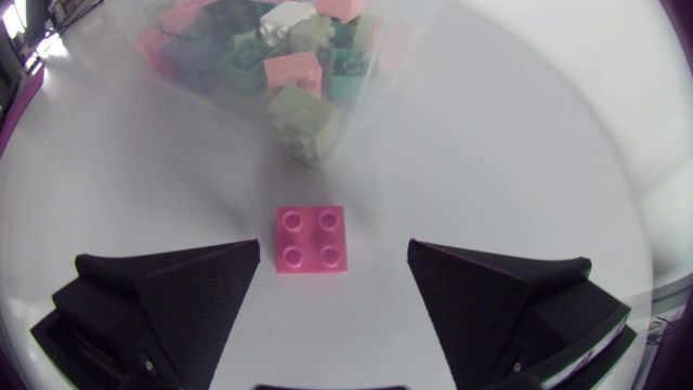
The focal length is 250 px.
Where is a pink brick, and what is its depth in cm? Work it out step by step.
Location: (312, 238)
Opposite edges: (275, 239), (344, 239)
Size in the image = 344 - 275 = 69 px
True size ≈ 3.1 cm
Depth = focal length * true size / size in the image = 250 * 3.1 / 69 = 11.2 cm
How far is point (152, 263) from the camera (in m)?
0.04
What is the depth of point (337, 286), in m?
0.12
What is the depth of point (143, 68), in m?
0.17
